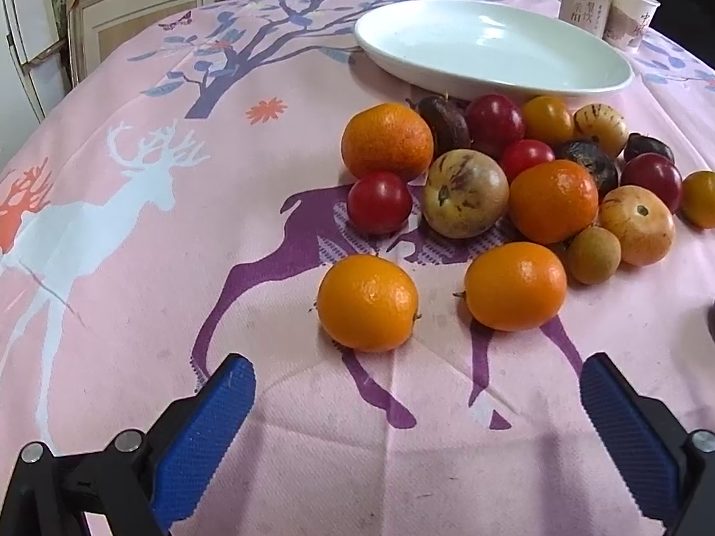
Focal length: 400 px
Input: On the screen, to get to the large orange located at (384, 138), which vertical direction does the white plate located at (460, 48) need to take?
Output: down
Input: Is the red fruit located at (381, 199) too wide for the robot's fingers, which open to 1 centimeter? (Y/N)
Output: Y
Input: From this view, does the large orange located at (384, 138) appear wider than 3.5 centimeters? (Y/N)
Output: Y
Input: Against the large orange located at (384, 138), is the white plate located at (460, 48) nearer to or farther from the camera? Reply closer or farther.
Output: farther
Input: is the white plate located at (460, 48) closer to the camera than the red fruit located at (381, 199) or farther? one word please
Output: farther
